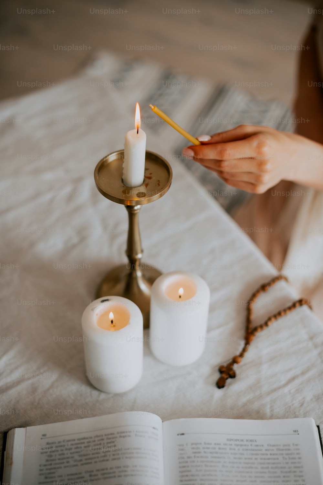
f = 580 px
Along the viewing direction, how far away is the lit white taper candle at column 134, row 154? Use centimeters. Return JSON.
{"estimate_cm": 56.3}
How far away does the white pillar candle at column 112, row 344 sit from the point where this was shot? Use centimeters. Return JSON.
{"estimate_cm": 58.2}
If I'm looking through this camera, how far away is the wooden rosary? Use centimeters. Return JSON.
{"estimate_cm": 69.4}
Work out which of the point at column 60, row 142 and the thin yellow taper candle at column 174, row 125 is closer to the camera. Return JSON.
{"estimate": "thin yellow taper candle at column 174, row 125"}
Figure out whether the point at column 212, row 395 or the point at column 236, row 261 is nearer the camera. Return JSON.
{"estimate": "point at column 212, row 395"}
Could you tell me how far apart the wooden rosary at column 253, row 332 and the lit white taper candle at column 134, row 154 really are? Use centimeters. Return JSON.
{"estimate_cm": 27.0}
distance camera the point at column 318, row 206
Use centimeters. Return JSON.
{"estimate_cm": 89.9}
